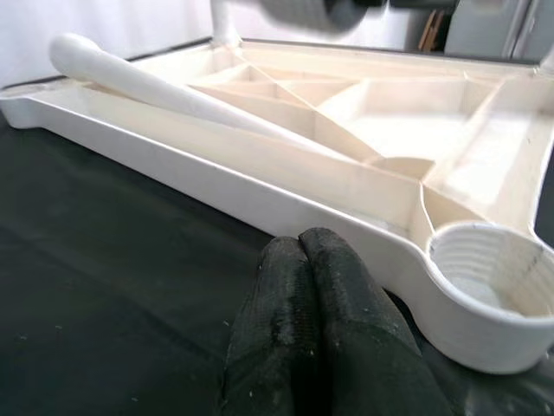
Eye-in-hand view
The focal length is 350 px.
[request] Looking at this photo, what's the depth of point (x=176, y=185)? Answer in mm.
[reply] 258
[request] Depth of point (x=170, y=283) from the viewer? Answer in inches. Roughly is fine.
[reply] 7
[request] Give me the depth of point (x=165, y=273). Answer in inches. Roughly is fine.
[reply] 8
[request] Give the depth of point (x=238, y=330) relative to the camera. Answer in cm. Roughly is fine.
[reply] 6
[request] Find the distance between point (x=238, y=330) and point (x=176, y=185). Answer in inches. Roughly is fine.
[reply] 8
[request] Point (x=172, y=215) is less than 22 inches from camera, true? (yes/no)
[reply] Yes
